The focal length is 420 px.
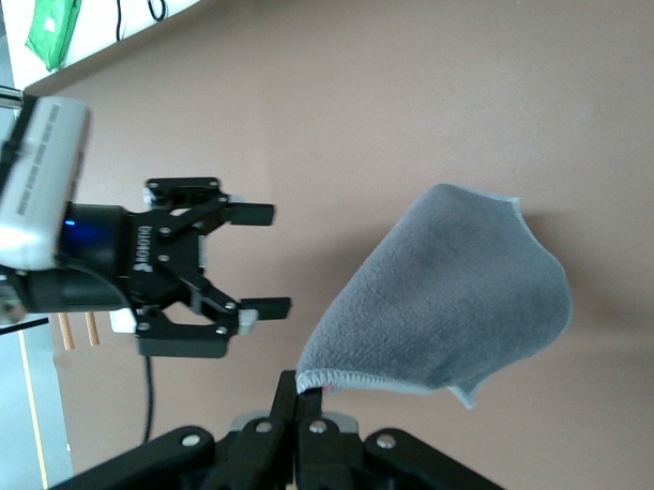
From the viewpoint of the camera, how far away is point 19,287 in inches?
11.98

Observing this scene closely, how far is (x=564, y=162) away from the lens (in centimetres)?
46.4

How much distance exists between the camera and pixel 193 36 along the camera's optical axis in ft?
2.395

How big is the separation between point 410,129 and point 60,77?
864 mm

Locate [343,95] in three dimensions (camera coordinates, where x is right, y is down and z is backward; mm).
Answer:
(23, -215, -595)

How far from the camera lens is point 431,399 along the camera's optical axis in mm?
571

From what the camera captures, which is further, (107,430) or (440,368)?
(107,430)

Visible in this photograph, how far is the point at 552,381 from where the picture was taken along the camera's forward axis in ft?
1.615

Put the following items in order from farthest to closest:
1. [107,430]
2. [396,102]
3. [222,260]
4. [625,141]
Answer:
[107,430], [222,260], [396,102], [625,141]

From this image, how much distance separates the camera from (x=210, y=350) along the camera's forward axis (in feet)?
1.064

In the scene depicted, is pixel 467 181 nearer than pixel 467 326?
No

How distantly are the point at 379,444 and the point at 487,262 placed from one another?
144 mm

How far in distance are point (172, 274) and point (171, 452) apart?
9.54 inches

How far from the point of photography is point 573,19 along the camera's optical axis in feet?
1.463

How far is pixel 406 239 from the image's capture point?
0.675 feet

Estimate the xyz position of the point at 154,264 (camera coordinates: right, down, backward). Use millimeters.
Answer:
(-139, 16, -333)

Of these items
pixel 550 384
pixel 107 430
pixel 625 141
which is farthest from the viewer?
pixel 107 430

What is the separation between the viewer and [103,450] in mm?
1024

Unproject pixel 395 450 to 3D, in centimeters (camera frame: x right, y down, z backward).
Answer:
(1.7, 5.2, -10.4)

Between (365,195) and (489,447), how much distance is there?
377 millimetres

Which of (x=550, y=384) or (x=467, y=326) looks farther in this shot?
(x=550, y=384)

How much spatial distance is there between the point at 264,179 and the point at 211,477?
0.615 m

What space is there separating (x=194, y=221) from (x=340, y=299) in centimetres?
22.6
